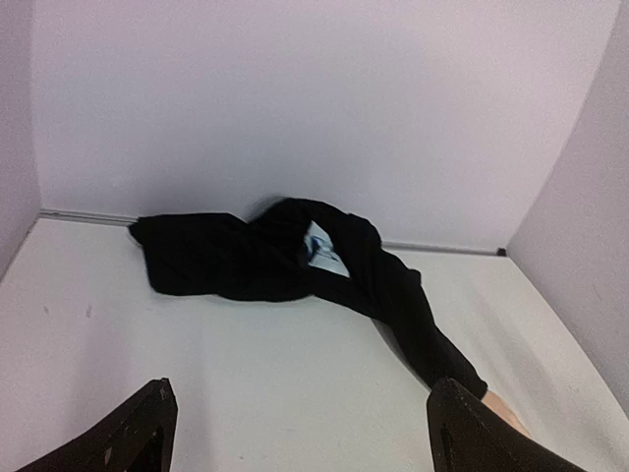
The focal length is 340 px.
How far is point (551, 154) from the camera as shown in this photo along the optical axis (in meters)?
0.70

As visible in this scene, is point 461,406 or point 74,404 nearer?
point 461,406

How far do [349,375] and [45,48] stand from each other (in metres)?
0.66

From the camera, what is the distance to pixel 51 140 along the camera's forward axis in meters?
0.44

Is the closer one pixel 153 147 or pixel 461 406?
pixel 461 406

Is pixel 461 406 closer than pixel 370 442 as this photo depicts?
Yes

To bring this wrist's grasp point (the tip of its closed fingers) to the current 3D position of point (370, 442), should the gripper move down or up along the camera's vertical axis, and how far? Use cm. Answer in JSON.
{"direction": "down", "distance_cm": 19.3}

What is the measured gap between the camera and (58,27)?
1.123 ft

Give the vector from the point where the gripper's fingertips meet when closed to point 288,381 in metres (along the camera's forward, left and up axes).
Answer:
(0.282, 0.022, -0.131)

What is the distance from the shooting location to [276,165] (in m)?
0.58

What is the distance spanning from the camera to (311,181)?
2.004 feet

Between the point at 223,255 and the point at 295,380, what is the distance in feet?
0.65

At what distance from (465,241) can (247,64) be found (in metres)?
0.68

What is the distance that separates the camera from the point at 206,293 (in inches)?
17.76

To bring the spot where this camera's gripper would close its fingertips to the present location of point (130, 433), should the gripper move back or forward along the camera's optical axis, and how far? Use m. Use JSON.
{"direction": "back", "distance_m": 0.030}

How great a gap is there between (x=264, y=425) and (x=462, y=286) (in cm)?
50.0

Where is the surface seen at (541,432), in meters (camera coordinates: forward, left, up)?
(0.367, -0.368, -0.317)

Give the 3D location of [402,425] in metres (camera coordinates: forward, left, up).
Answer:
(0.356, -0.120, -0.243)

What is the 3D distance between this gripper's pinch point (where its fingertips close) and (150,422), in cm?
4.7

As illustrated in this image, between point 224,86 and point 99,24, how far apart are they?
224mm

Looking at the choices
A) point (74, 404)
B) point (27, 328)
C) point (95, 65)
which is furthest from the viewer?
point (95, 65)

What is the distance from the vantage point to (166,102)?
46.6 centimetres

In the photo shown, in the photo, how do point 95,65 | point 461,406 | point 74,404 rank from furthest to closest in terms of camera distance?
point 95,65 → point 74,404 → point 461,406

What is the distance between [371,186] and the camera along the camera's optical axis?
645 millimetres

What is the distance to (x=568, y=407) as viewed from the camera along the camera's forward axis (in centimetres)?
41.3

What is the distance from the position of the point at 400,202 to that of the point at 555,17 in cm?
55.7

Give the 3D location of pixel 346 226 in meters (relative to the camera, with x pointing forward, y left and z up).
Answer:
(0.546, -0.066, 0.005)
